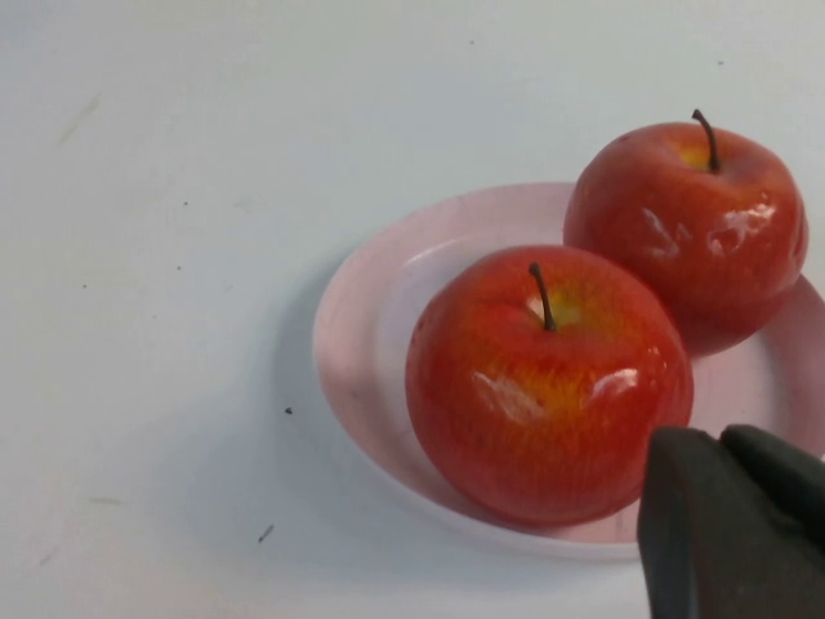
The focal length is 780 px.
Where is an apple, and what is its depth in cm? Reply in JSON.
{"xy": [548, 364], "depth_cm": 18.8}
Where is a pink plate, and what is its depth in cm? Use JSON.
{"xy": [766, 383], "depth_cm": 27.2}
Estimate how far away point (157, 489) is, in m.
0.26
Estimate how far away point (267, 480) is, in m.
0.26
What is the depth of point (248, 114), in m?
0.45
